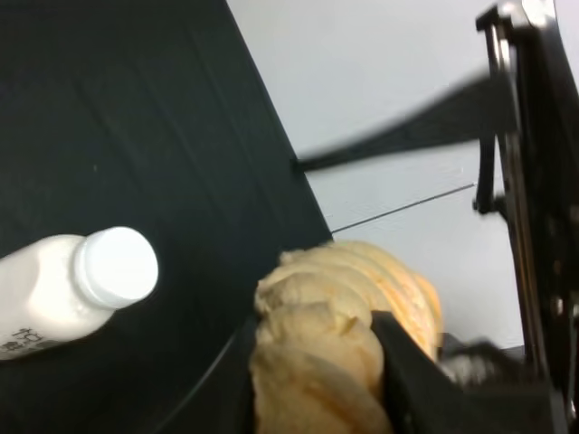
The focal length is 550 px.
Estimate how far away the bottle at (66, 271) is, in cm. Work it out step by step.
True size: about 4.8 cm
Edges: (55, 236), (86, 334)
Size in the image = sqrt((86 - 55)^2 + (334 - 236)^2) = 103 px
Distance = focal length * true size / size in the image = 550 * 4.8 / 103 = 25.6 cm
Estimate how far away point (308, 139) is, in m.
0.81
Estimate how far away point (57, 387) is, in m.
0.34
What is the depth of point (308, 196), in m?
0.80
